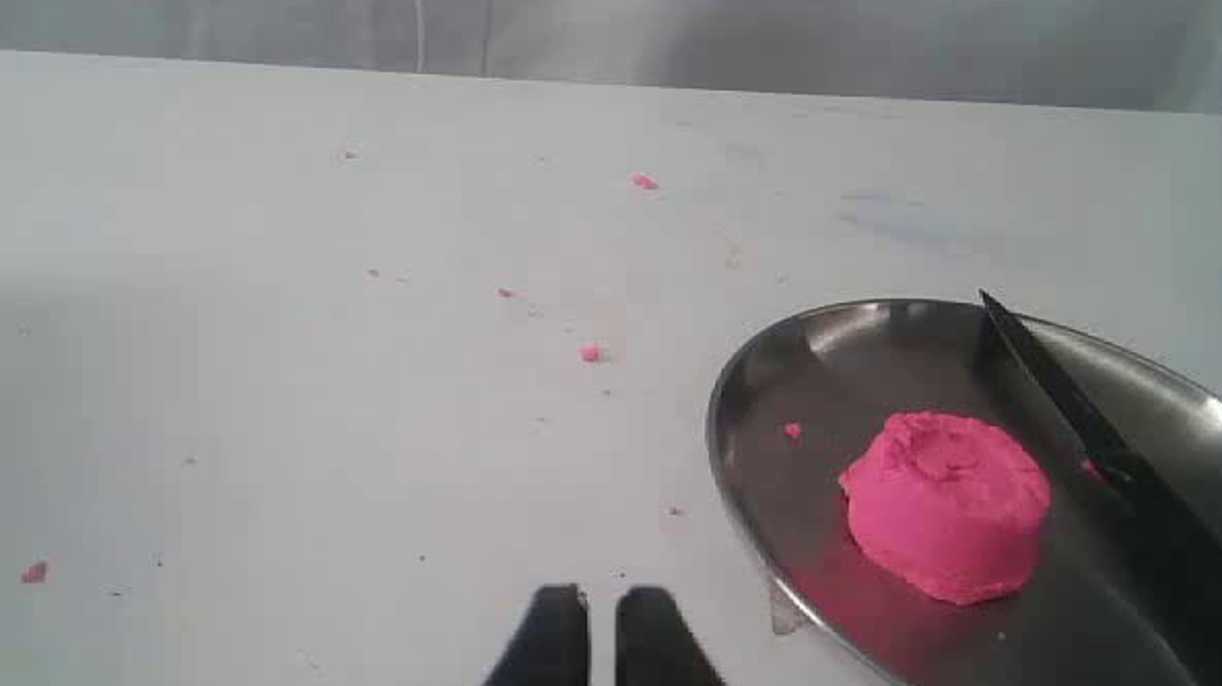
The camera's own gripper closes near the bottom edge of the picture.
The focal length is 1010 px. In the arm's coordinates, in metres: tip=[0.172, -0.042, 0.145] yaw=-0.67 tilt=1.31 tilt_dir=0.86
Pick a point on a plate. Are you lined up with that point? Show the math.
Plate: at (800, 365)
Where the gripper would land if lowered vertically: below the picture
Gap right in the picture ≈ 0.113 m
Gap up in the picture ≈ 0.290 m
Picture right, in the arm's axes = (cos(yaw), sin(yaw)) = (cos(-0.67), sin(-0.67)) = (0.784, -0.621)
Picture up, in the arm's axes = (-sin(yaw), cos(yaw)) = (0.621, 0.784)
Move = gap right × picture right + gap up × picture up = 0.113 × (0.784, -0.621) + 0.290 × (0.621, 0.784) = (0.269, 0.157) m
Target = tip + move = (0.172, -0.042) + (0.269, 0.157) = (0.441, 0.115) m
Length of the move = √(0.269² + 0.157²) = 0.311 m
Lined up (within 0.02 m)? 0.311 ≥ 0.02, so no
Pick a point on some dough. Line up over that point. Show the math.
Dough: at (946, 503)
Where the gripper would land if lowered vertically: below the picture
Gap right in the picture ≈ 0.137 m
Gap up in the picture ≈ 0.176 m
Picture right, in the arm's axes = (cos(yaw), sin(yaw)) = (cos(-0.67), sin(-0.67)) = (0.784, -0.621)
Picture up, in the arm's axes = (-sin(yaw), cos(yaw)) = (0.621, 0.784)
Move = gap right × picture right + gap up × picture up = 0.137 × (0.784, -0.621) + 0.176 × (0.621, 0.784) = (0.217, 0.053) m
Target = tip + move = (0.172, -0.042) + (0.217, 0.053) = (0.389, 0.011) m
Length of the move = √(0.217² + 0.053²) = 0.223 m
Lined up before the move (within 0.02 m)? 0.223 ≥ 0.02, so no
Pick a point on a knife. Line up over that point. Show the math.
Knife: at (1130, 495)
Where the gripper would land if lowered vertically: below the picture
Gap right in the picture ≈ 0.230 m
Gap up in the picture ≈ 0.218 m
Picture right, in the arm's axes = (cos(yaw), sin(yaw)) = (cos(-0.67), sin(-0.67)) = (0.784, -0.621)
Picture up, in the arm's axes = (-sin(yaw), cos(yaw)) = (0.621, 0.784)
Move = gap right × picture right + gap up × picture up = 0.230 × (0.784, -0.621) + 0.218 × (0.621, 0.784) = (0.316, 0.028) m
Target = tip + move = (0.172, -0.042) + (0.316, 0.028) = (0.488, -0.014) m
Length of the move = √(0.316² + 0.028²) = 0.317 m
Lined up before the move (within 0.02 m)? 0.317 ≥ 0.02, so no
